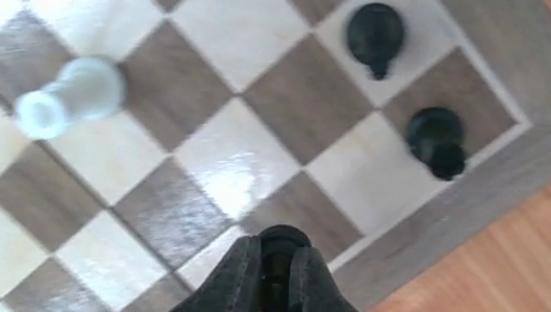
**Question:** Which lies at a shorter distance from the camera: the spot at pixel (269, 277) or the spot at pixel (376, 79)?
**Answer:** spot at pixel (269, 277)

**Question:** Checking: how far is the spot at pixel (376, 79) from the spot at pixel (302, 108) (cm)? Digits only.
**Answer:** 2.4

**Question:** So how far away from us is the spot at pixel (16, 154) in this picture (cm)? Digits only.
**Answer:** 20.0

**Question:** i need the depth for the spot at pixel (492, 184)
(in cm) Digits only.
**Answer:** 18.7

